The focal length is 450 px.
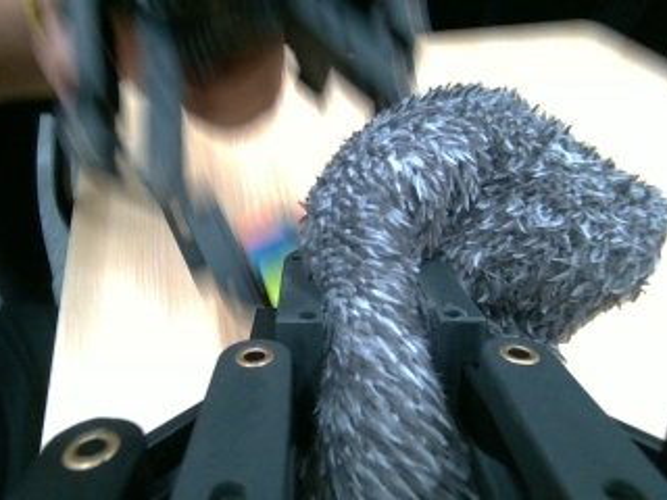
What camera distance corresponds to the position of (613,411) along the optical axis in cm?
22.0

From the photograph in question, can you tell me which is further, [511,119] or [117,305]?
[117,305]

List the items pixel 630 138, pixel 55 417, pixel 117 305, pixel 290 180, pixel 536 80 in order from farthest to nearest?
pixel 536 80 → pixel 630 138 → pixel 290 180 → pixel 117 305 → pixel 55 417

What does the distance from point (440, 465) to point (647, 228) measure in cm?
5.7

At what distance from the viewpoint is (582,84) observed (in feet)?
1.544

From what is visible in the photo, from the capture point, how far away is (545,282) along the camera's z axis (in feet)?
0.283

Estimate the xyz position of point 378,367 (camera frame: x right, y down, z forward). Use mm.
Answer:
(7, 18, 69)

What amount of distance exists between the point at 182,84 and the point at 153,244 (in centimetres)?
17.1

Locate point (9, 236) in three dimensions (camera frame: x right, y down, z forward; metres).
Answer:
(-0.298, -0.012, 0.405)

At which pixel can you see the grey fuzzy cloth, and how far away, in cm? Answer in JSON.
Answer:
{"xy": [492, 223], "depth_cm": 8.7}

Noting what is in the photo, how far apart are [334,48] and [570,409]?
0.124 metres

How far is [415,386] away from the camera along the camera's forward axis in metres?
0.067

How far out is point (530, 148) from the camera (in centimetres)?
8.8

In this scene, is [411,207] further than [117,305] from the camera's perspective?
No

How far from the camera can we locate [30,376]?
0.287 metres

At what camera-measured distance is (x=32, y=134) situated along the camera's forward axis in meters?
0.372

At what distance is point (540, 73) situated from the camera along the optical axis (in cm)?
48.1
